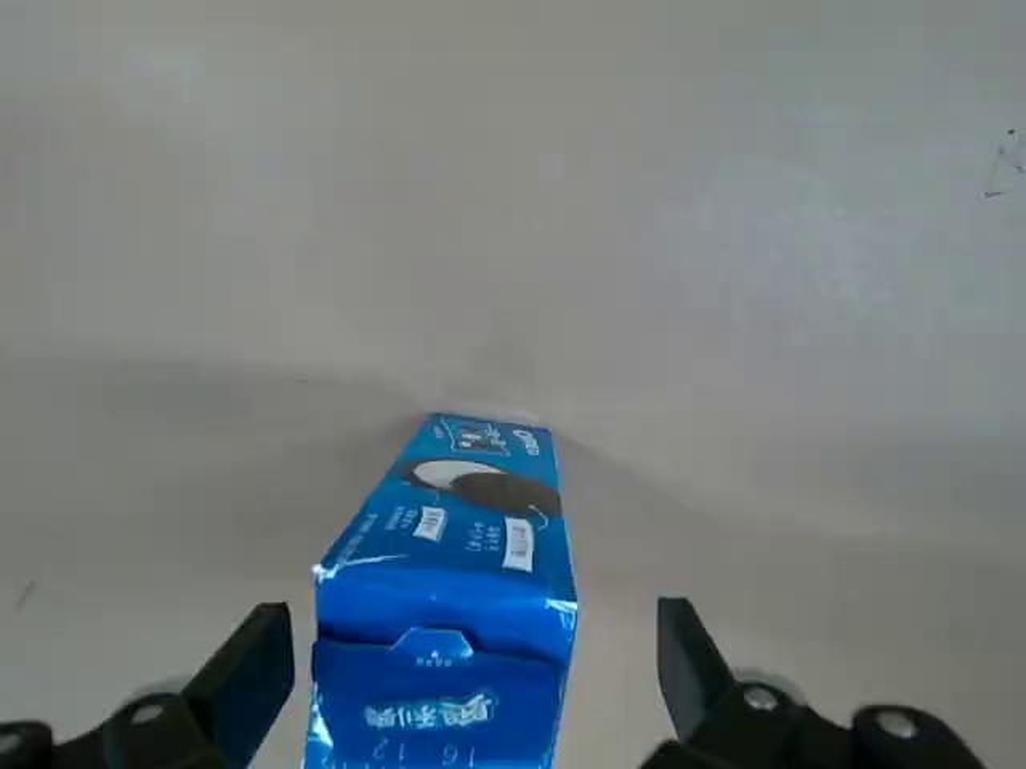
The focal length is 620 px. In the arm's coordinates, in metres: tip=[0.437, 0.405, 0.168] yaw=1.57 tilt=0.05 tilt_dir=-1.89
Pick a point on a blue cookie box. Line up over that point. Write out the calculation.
Blue cookie box: pixel (456, 561)
Going straight down, the gripper lands at: (481, 604)
Error right in the image ≈ -0.005 m
Error up in the image ≈ 0.013 m
Image right, in the arm's axes = (cos(yaw), sin(yaw)) = (cos(1.57), sin(1.57)) = (0.001, 1.000)
Image up, in the arm's axes = (-sin(yaw), cos(yaw)) = (-1.000, 0.001)
Move = error right * image right + error up * image up = -0.005 * (0.001, 1.000) + 0.013 * (-1.000, 0.001) = (-0.013, -0.005) m
New position = tip + move = (0.437, 0.405) + (-0.013, -0.005) = (0.424, 0.400) m
Length of the move = sqrt((-0.013)^2 + (-0.005)^2) = 0.014 m
Lined up to begin with (within 0.02 m)? 0.014 < 0.02, so yes
